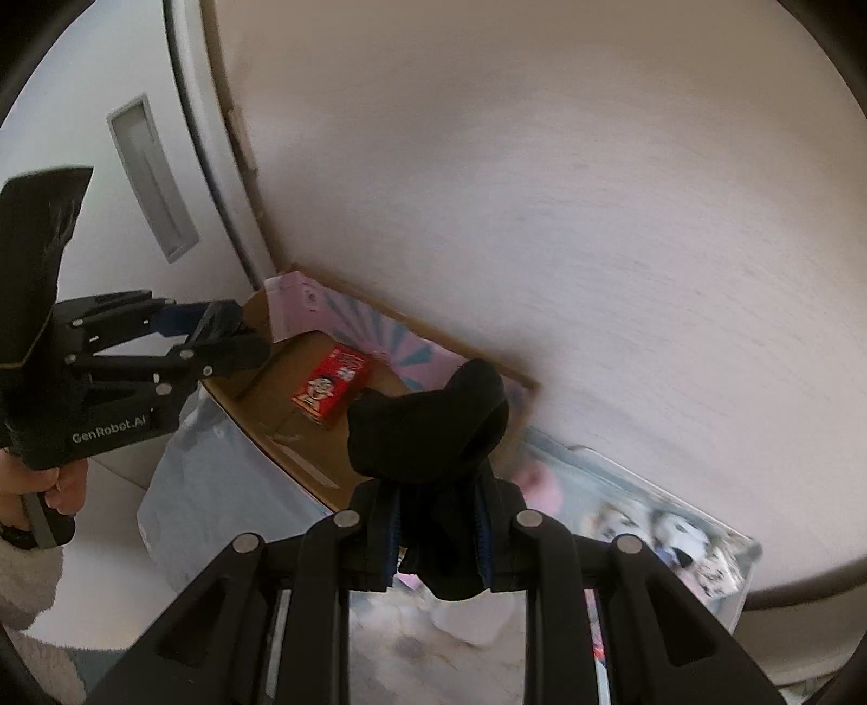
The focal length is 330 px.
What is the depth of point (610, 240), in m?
0.154
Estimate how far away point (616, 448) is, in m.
0.257
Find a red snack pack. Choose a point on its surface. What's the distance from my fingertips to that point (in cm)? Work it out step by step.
Where the fingertips would meet: at (435, 459), depth ≈ 12.9 cm
Red snack pack: at (332, 392), depth ≈ 33.0 cm
Ahead = object depth − fingertip depth = 33.0 − 12.9 = 20.1 cm
Right of the fingertips ≈ -10.3 cm
Down from the fingertips ≈ -1.1 cm
Distance = √(ahead² + right² + down²) = √(20.1² + (-10.3)² + (-1.1)²) = 22.6 cm
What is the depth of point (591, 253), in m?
0.166
